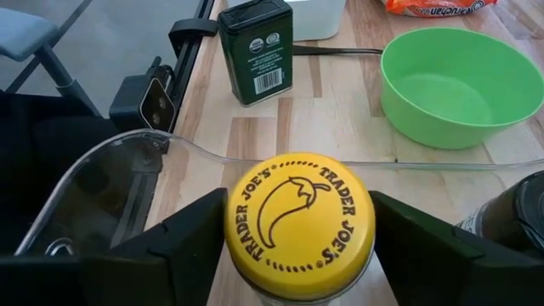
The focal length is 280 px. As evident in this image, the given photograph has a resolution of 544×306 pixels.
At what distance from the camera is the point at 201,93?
288 mm

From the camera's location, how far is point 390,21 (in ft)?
1.122

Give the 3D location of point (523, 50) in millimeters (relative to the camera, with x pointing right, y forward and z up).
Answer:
(272, 297, 113)

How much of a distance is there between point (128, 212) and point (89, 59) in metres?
1.905

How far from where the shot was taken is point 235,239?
0.084 m

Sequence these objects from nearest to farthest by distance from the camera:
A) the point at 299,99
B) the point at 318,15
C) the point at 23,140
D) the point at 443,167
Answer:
the point at 443,167 → the point at 299,99 → the point at 318,15 → the point at 23,140

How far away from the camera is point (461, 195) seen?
0.209 metres

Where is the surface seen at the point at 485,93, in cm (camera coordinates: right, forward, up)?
(19.7, 25.2, 5.6)

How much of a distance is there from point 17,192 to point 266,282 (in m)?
0.511

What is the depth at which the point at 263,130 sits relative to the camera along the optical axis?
10.06 inches

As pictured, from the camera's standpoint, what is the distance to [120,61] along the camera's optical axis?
65.48 inches

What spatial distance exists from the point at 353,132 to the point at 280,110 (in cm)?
7.2

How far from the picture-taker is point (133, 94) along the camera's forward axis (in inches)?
8.41

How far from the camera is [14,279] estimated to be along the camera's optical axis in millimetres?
35

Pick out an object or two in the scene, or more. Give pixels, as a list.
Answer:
- clear bin [111, 182]

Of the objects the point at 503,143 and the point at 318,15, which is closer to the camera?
the point at 503,143

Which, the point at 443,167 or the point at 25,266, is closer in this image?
the point at 25,266
